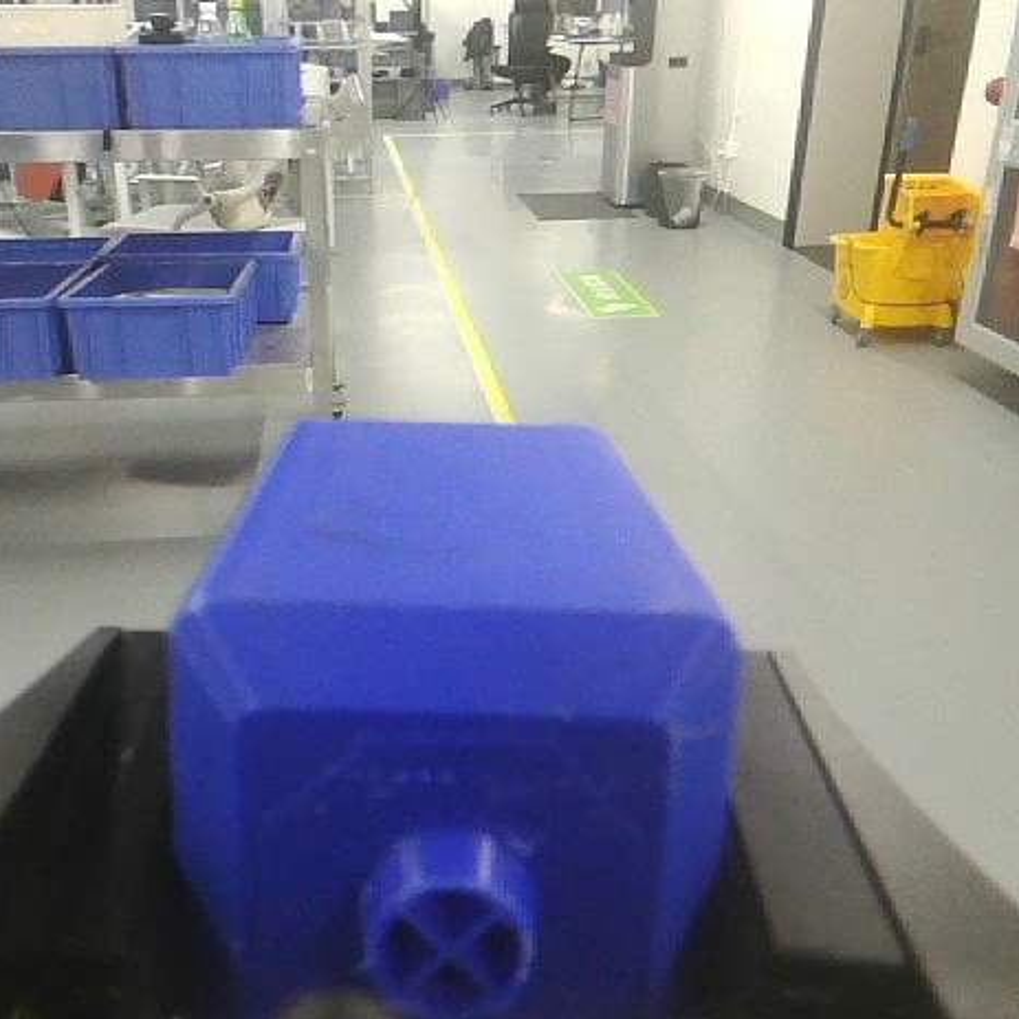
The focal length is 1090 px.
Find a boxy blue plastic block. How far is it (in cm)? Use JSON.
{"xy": [454, 665], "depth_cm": 7.7}
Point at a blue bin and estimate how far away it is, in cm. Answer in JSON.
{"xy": [126, 335], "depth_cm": 203.7}
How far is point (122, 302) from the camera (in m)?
2.027
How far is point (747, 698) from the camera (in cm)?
9.9
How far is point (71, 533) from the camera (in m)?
2.418
